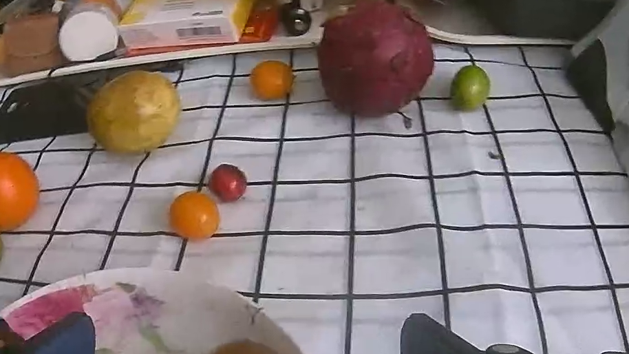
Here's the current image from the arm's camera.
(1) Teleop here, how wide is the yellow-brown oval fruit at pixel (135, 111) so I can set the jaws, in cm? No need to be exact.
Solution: 6
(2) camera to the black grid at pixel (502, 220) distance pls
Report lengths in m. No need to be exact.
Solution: 0.25
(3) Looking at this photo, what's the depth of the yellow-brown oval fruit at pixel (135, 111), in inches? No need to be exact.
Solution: 13
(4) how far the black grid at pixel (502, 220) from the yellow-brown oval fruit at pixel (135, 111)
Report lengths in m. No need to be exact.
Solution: 0.23
